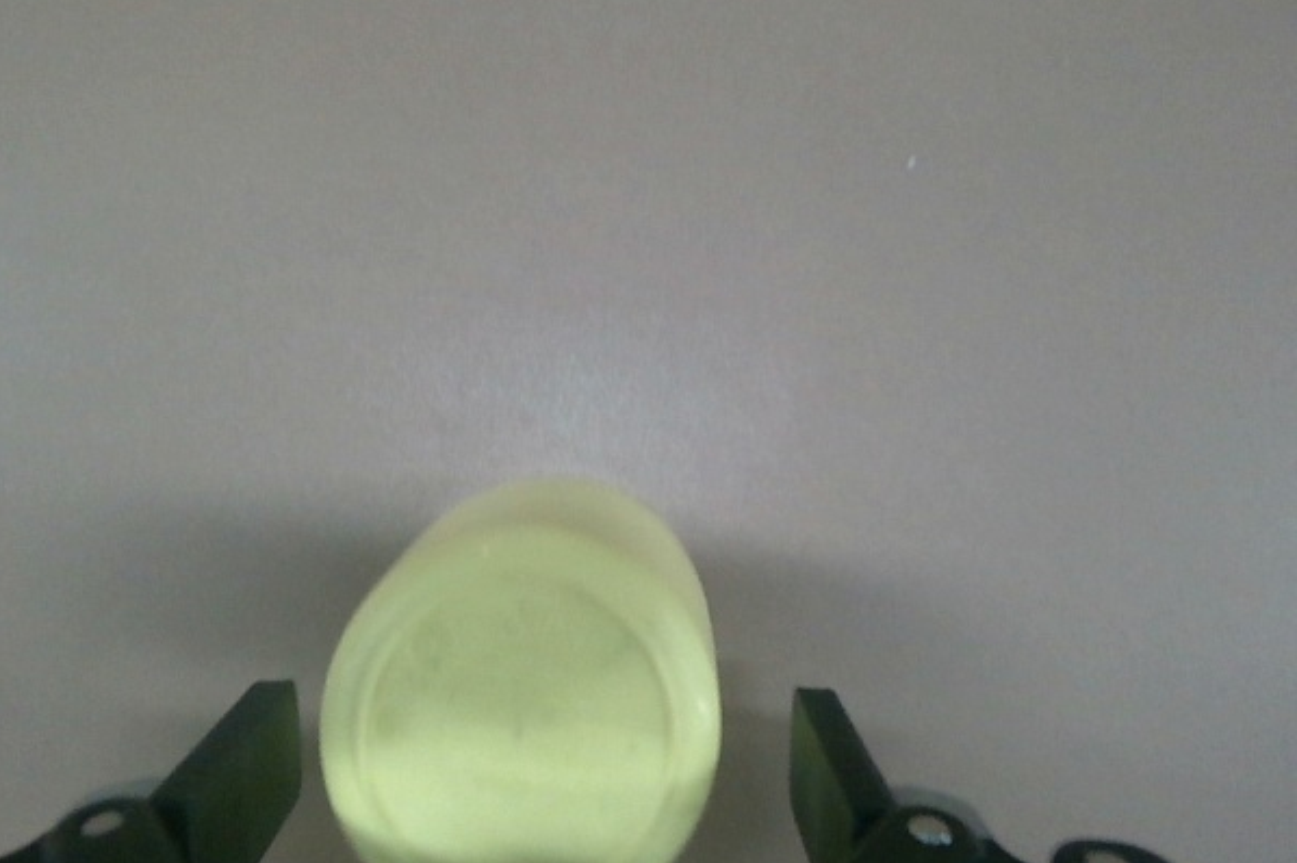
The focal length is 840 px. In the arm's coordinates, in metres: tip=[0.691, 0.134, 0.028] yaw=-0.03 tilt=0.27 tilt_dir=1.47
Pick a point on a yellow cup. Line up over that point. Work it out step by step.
Yellow cup: pixel (521, 692)
Going straight down, the gripper lands at: (553, 709)
Gap right in the picture ≈ -0.002 m
Gap up in the picture ≈ 0.013 m
Picture right, in the arm's axes = (cos(yaw), sin(yaw)) = (cos(-0.03), sin(-0.03)) = (1.000, -0.030)
Picture up, in the arm's axes = (-sin(yaw), cos(yaw)) = (0.030, 1.000)
Move = gap right × picture right + gap up × picture up = -0.002 × (1.000, -0.030) + 0.013 × (0.030, 1.000) = (-0.002, 0.013) m
Target = tip + move = (0.691, 0.134) + (-0.002, 0.013) = (0.689, 0.147) m
Distance to move = √((-0.002)² + 0.013²) = 0.013 m
Lined up to begin with (within 0.02 m)? 0.013 < 0.02, so yes
